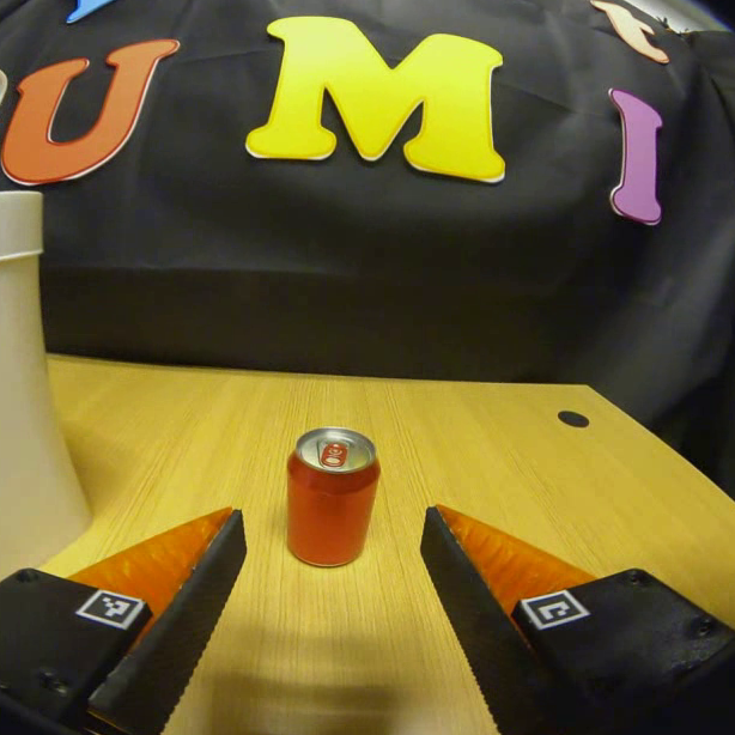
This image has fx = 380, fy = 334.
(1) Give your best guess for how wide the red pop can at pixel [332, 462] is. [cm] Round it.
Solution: 5cm
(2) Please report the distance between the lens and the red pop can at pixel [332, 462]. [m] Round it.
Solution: 0.21m
